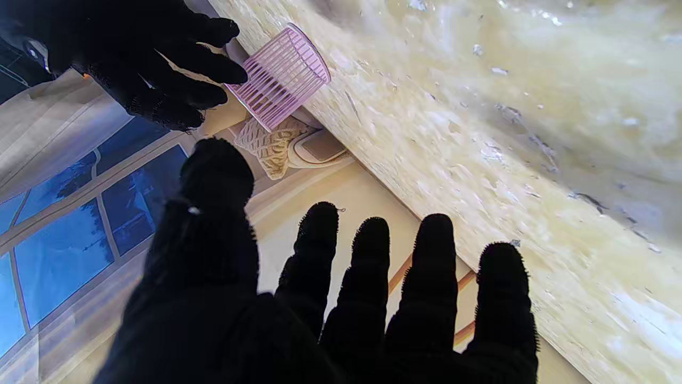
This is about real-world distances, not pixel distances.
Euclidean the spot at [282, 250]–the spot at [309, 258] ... 0.446 meters
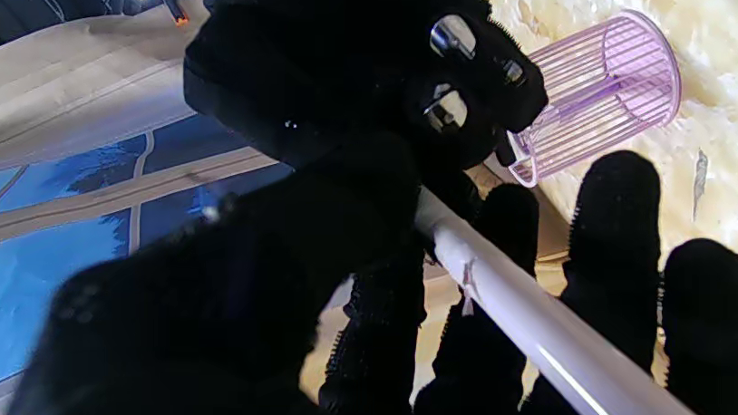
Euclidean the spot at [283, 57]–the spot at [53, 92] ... 1.198 meters
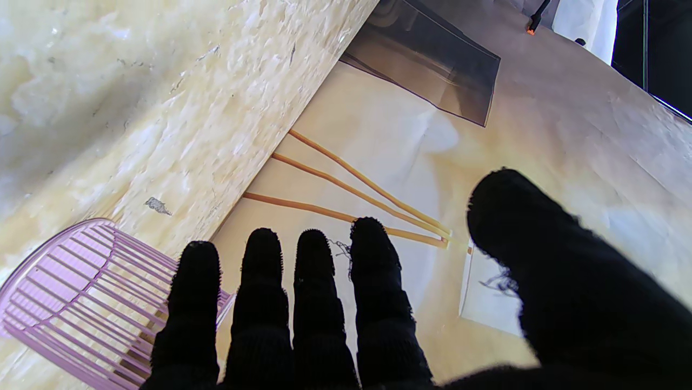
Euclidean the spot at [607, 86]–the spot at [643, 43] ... 2.916 meters
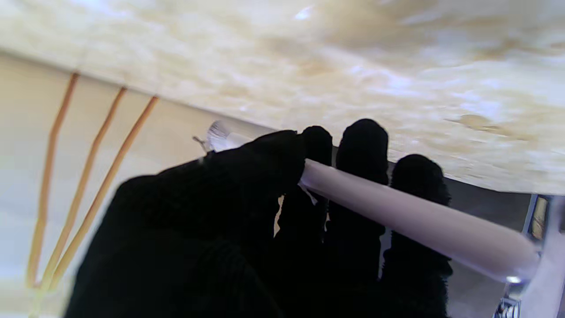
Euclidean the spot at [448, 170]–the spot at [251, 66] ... 0.370 meters
